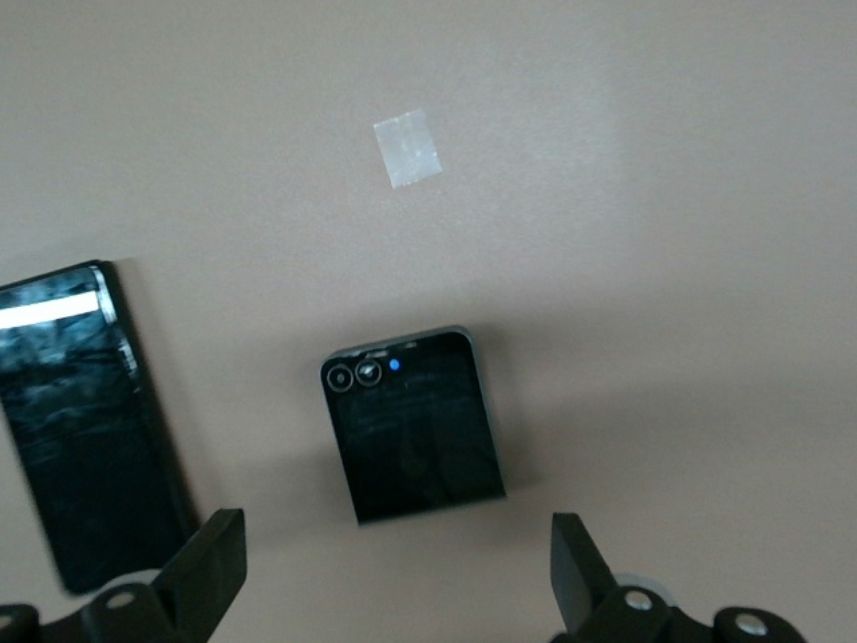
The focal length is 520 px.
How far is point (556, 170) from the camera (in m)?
0.230
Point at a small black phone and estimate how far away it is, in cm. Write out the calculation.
Pixel: (415, 429)
Opposite edges: (391, 339), (430, 511)
Size in the image = √((430 − 391)² + (511 − 339)²) = 176 px
True size ≈ 8.2 cm
Depth = focal length × true size ÷ size in the image = 520 × 8.2 ÷ 176 = 24.2 cm
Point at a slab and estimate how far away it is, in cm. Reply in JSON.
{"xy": [89, 429], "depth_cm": 24.7}
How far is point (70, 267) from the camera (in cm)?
24.1
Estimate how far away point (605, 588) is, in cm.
11.2
